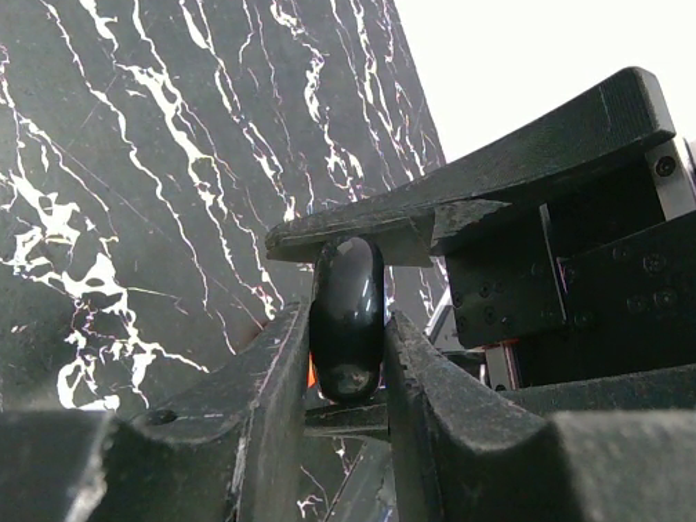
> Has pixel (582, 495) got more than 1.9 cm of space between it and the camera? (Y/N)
Y
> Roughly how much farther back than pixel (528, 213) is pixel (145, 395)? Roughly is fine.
about 10 cm
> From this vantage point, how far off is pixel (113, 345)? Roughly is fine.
about 27 cm
